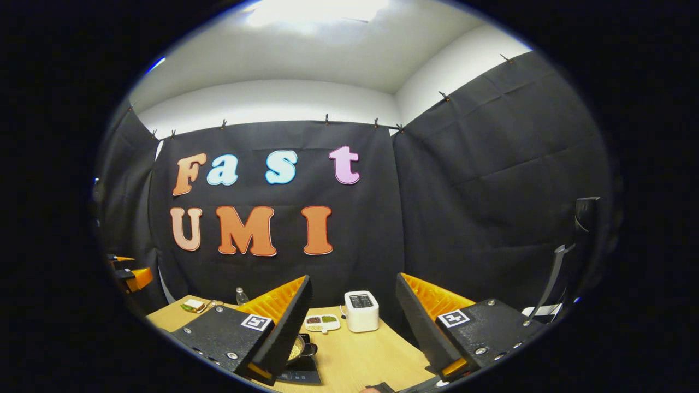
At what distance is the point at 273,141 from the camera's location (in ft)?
3.45

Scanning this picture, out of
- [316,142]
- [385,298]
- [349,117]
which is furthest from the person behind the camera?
[349,117]

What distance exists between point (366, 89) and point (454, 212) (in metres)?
2.57

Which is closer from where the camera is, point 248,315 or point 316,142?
point 248,315

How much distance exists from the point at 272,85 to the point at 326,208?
2108mm

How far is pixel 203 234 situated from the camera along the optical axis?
2.469ft

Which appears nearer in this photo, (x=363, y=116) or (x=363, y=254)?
(x=363, y=254)

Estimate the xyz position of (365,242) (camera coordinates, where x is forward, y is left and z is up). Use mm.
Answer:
(1038, -87, -287)

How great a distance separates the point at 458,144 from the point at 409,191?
480mm

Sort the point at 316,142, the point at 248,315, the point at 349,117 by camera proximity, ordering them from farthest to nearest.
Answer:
the point at 349,117 > the point at 316,142 > the point at 248,315

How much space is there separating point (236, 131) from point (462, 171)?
1.47 metres

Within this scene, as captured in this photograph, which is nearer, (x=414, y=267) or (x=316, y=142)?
(x=414, y=267)

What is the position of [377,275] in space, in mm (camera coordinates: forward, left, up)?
(996, -161, -529)

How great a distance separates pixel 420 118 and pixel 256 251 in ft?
4.88

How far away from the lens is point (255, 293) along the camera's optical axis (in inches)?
31.37

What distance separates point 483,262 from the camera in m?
0.61

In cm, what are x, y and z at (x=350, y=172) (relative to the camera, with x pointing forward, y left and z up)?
(112.6, 0.2, 20.4)

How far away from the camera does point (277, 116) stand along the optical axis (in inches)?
64.50

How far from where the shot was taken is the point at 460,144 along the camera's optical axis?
2.614ft

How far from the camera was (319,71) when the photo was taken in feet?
6.04

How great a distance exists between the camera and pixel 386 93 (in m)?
2.42

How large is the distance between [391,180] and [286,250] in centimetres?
84.4

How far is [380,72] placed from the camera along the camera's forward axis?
6.408 feet
